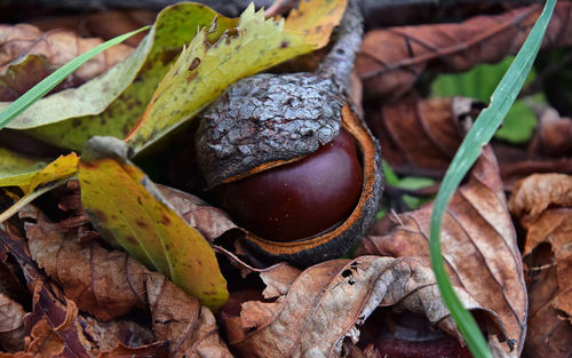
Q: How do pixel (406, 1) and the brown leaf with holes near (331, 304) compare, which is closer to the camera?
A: the brown leaf with holes near (331, 304)
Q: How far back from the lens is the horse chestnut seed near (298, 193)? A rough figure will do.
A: 19 centimetres
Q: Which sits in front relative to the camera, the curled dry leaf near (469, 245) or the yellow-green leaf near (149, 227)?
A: the yellow-green leaf
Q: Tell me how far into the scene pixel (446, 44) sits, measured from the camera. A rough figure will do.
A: 25 centimetres
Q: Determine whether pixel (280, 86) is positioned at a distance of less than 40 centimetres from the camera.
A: yes
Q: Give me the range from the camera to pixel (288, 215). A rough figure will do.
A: 19 centimetres
